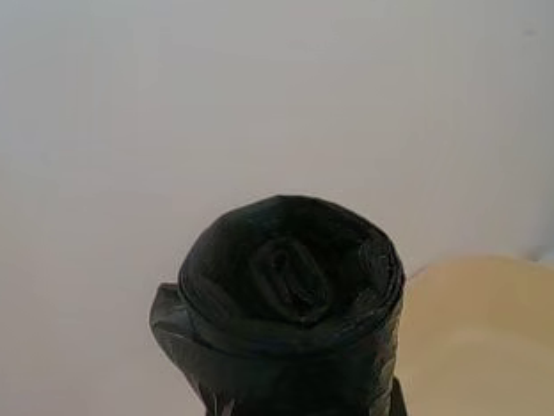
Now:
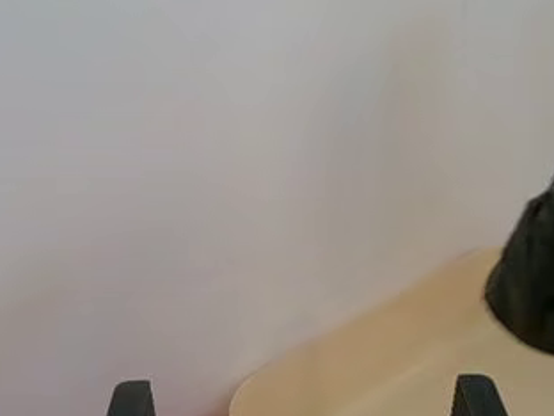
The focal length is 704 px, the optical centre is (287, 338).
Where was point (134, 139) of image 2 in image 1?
[23, 233]
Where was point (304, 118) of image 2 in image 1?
[212, 174]
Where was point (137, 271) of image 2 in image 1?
[53, 366]
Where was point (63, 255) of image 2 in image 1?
out of view
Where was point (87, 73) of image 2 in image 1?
out of view
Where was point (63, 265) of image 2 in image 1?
out of view
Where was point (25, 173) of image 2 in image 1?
out of view
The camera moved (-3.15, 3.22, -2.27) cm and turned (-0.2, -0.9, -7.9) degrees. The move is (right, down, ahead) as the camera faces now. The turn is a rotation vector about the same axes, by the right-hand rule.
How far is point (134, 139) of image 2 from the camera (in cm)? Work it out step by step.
Same point in image 1: (23, 233)
Lens distortion: small
Without the rotation = (23, 233) rotated by (0.2, 0.9, 7.9) degrees = (52, 197)
Shift in x = 52 - 134 = -82 px
Pixels from centre = 52 - 287 = -235 px
Depth = (focal length × move right - pixels from centre × move ahead) / shift = (704 × (-3.15) - (-235) × (-2.27)) / (-82) = (-2217.6 - 533.45) / (-82) = -2751.05 / (-82) = 33.5 cm
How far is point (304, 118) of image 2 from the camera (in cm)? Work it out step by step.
Same point in image 1: (212, 174)
Lens distortion: small
Without the rotation = (212, 174) rotated by (0.2, 0.9, 7.9) degrees = (246, 164)
Shift in x = 246 - 304 = -58 px
Pixels from centre = 246 - 287 = -41 px
Depth = (focal length × move right - pixels from centre × move ahead) / shift = (704 × (-3.15) - (-41) × (-2.27)) / (-58) = (-2217.6 - 93.07) / (-58) = -2310.67 / (-58) = 39.8 cm
